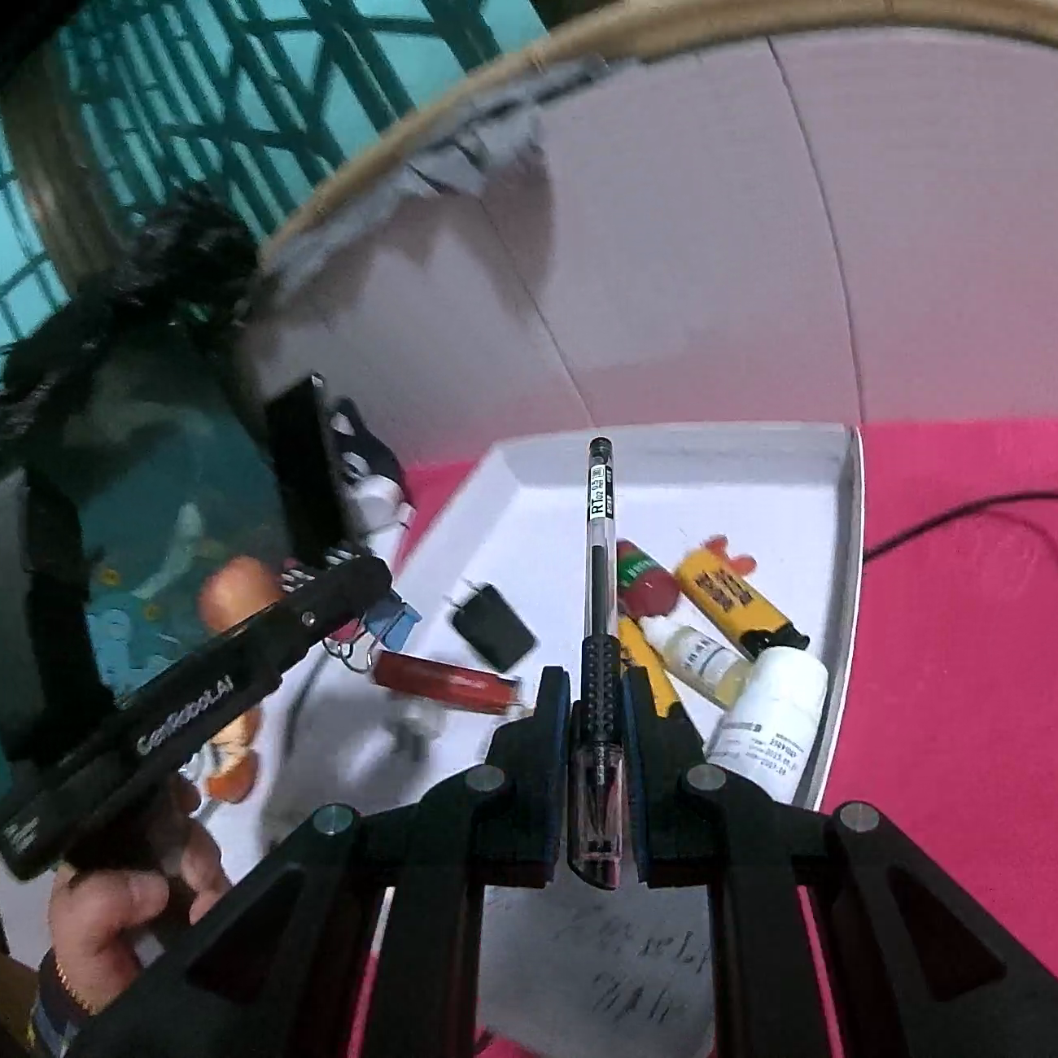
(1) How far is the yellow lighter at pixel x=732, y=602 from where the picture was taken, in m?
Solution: 0.226 metres
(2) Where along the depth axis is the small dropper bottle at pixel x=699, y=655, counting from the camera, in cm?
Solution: 20.8 centimetres
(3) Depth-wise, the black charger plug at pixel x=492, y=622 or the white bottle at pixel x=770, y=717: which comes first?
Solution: the white bottle
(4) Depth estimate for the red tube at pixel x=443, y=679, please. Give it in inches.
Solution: 9.5 inches
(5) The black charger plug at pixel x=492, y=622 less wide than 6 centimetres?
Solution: yep
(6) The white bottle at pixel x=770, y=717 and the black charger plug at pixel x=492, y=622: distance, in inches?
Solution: 5.6 inches
